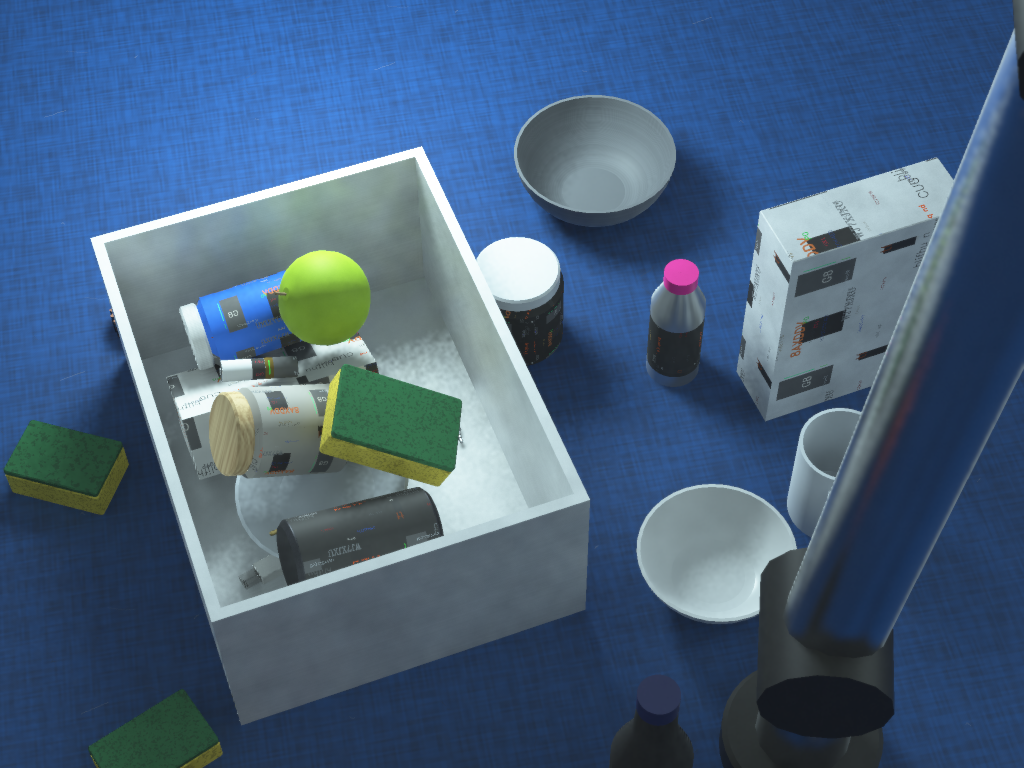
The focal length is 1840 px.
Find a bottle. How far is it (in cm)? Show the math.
Pixel: (676, 326)
Edges: (649, 319), (703, 326)
Apparent size = sqrt((703 - 649)^2 + (326 - 319)^2) = 54 px
Physical size: about 4.8 cm
Depth = focal length * physical size / apparent size = 1840 * 4.8 / 54 = 163.6 cm
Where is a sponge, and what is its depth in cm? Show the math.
Pixel: (391, 425)
Edges: (326, 406), (457, 444)
Apparent size = sqrt((457 - 326)^2 + (444 - 406)^2) = 136 px
Physical size: about 11.1 cm
Depth = focal length * physical size / apparent size = 1840 * 11.1 / 136 = 150.2 cm
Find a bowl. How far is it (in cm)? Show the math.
Pixel: (711, 551)
Edges: (676, 610), (745, 490)
Apparent size = sqrt((745 - 676)^2 + (610 - 490)^2) = 138 px
Physical size: about 12.1 cm
Depth = focal length * physical size / apparent size = 1840 * 12.1 / 138 = 161.3 cm
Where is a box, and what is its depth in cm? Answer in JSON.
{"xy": [834, 285], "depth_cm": 153.5}
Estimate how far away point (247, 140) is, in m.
1.88
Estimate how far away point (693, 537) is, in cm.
158.4
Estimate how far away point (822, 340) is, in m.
1.59
